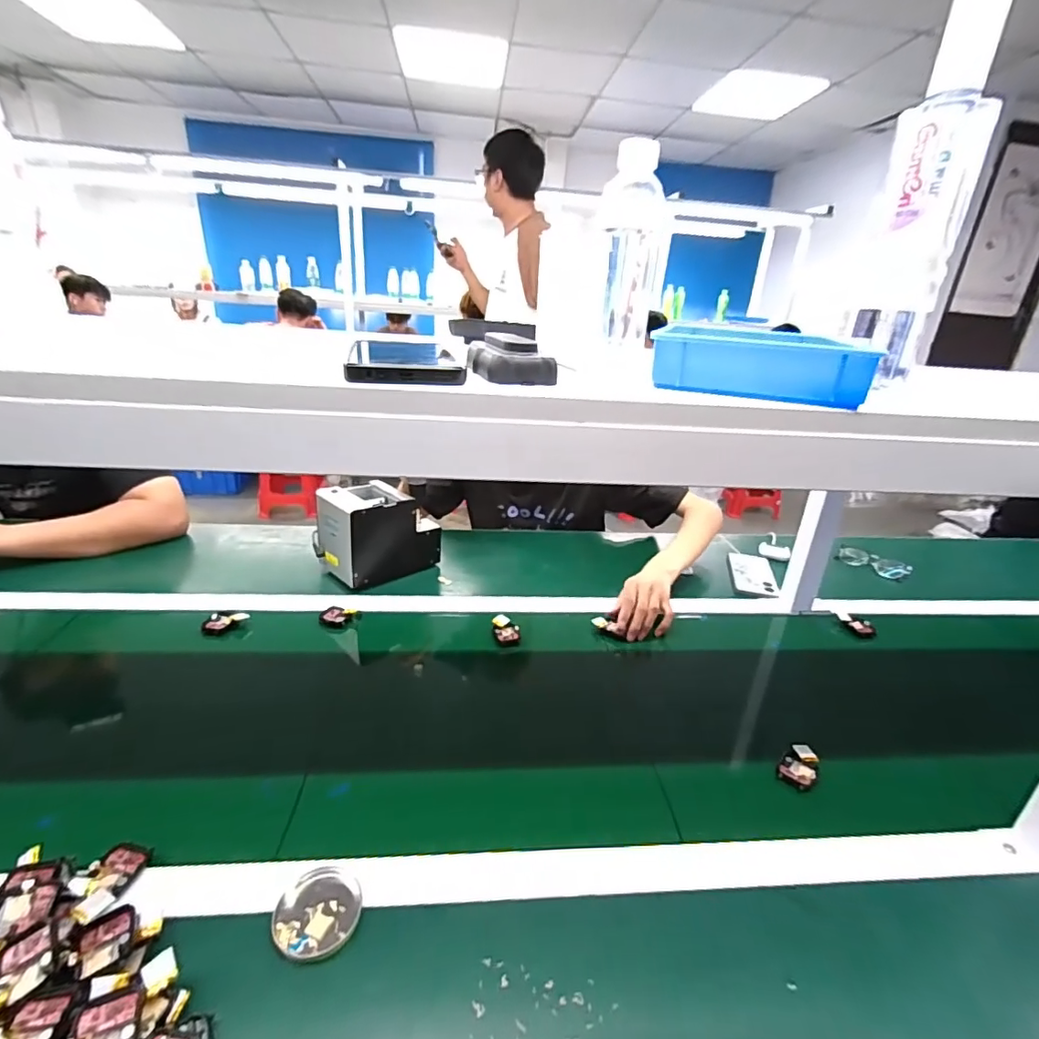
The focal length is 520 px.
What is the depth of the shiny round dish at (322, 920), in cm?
42.0
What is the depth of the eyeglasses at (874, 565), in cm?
115.2
